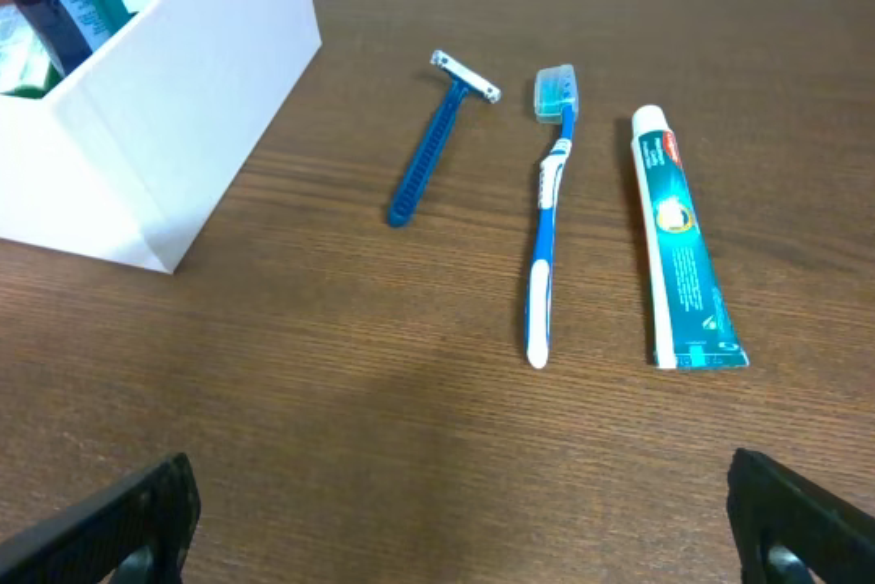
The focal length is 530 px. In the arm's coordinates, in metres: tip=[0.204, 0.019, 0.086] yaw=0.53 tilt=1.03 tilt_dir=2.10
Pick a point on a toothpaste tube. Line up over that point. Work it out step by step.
Toothpaste tube: pixel (699, 343)
Going straight down, the gripper lands at: (449, 560)
Error right in the image ≈ 0.099 m
Error up in the image ≈ 0.076 m
Image right, in the arm's axes = (cos(yaw), sin(yaw)) = (cos(0.53), sin(0.53)) = (0.863, 0.506)
Image up, in the arm's axes = (-sin(yaw), cos(yaw)) = (-0.506, 0.863)
Move = error right × image right + error up × image up = 0.099 × (0.863, 0.506) + 0.076 × (-0.506, 0.863) = (0.047, 0.116) m
Goal = tip + move = (0.204, 0.019) + (0.047, 0.116) = (0.251, 0.135) m
Distance to move = √(0.047² + 0.116²) = 0.125 m
Lined up before the move (within 0.02 m)? 0.125 ≥ 0.02, so no
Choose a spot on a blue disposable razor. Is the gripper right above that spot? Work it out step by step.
Blue disposable razor: pixel (467, 81)
Going straight down, the gripper lands at: (449, 560)
Error right in the image ≈ 0.009 m
Error up in the image ≈ 0.241 m
Image right, in the arm's axes = (cos(yaw), sin(yaw)) = (cos(0.53), sin(0.53)) = (0.863, 0.506)
Image up, in the arm's axes = (-sin(yaw), cos(yaw)) = (-0.506, 0.863)
Move = error right × image right + error up × image up = 0.009 × (0.863, 0.506) + 0.241 × (-0.506, 0.863) = (-0.114, 0.213) m
Goal = tip + move = (0.204, 0.019) + (-0.114, 0.213) = (0.090, 0.232) m
Distance to move = √((-0.114)² + 0.213²) = 0.242 m
Lined up (within 0.02 m)? 0.242 ≥ 0.02, so no
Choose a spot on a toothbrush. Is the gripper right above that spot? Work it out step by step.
Toothbrush: pixel (554, 81)
Going straight down, the gripper lands at: (449, 560)
Error right in the image ≈ 0.059 m
Error up in the image ≈ 0.243 m
Image right, in the arm's axes = (cos(yaw), sin(yaw)) = (cos(0.53), sin(0.53)) = (0.863, 0.506)
Image up, in the arm's axes = (-sin(yaw), cos(yaw)) = (-0.506, 0.863)
Move = error right × image right + error up × image up = 0.059 × (0.863, 0.506) + 0.243 × (-0.506, 0.863) = (-0.072, 0.240) m
Goal = tip + move = (0.204, 0.019) + (-0.072, 0.240) = (0.132, 0.259) m
Distance to move = √((-0.072)² + 0.240²) = 0.251 m
Lined up (within 0.02 m)? 0.251 ≥ 0.02, so no
